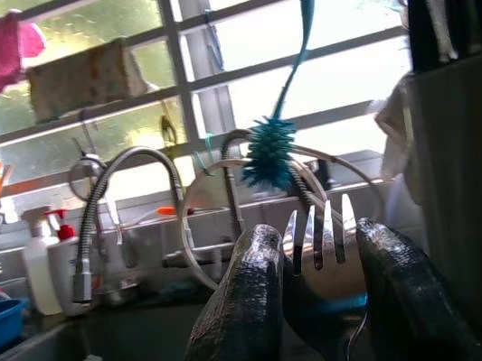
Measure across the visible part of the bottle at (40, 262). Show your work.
Actual size ≈ 20.0 cm
Opposite edges: (38, 208), (43, 314)
Size in the image = √((43 − 38)² + (314 − 208)²) = 106 px
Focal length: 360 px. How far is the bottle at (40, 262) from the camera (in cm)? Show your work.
Distance = focal length × actual size ÷ size in the image = 360 × 20.0 ÷ 106 = 67.9 cm
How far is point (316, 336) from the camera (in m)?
0.10
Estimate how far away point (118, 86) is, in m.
0.66
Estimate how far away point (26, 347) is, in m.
0.55
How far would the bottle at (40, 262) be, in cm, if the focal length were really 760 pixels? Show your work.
Distance = focal length × actual size ÷ size in the image = 760 × 20.0 ÷ 106 = 143.4 cm
